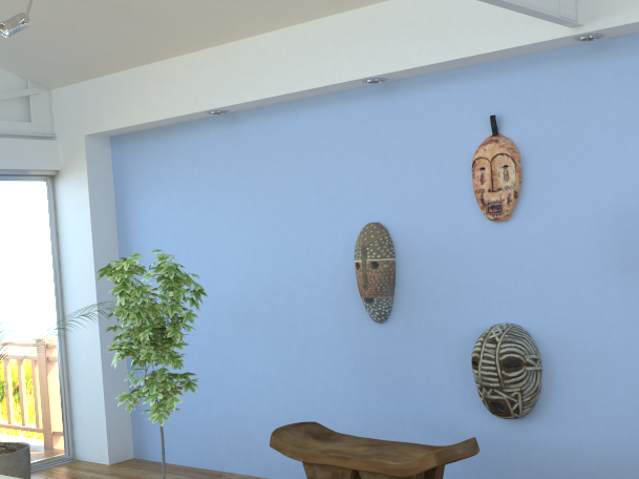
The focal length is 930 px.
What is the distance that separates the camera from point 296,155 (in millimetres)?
5322

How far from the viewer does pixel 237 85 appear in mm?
5325

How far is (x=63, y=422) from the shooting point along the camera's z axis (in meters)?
6.58

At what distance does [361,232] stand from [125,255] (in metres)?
2.13

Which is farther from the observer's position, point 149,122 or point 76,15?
point 149,122

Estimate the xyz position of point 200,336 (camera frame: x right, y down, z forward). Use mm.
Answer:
(-744, 614, 5945)

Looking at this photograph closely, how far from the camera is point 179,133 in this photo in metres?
5.99

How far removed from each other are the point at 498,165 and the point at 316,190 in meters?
1.22

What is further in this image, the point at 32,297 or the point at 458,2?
the point at 32,297

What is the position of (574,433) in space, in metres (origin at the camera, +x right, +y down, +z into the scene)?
(1.18, 0.90, 4.21)

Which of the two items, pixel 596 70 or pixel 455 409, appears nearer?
pixel 596 70

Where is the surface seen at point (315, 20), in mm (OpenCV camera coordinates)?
(-19, -1143, 4912)

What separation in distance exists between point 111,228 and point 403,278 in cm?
246

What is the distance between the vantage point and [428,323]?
4745 mm

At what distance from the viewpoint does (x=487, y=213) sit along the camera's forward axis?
14.6 ft

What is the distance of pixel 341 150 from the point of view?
16.7ft

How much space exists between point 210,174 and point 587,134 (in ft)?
8.31

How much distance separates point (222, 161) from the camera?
5.73 metres

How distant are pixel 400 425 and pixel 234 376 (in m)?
1.28

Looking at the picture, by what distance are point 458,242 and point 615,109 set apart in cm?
103

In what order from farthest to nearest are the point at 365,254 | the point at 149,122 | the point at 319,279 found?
the point at 149,122
the point at 319,279
the point at 365,254

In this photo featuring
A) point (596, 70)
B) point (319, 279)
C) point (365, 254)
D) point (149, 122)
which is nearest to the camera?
point (596, 70)

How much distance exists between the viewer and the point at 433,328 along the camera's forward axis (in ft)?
15.5
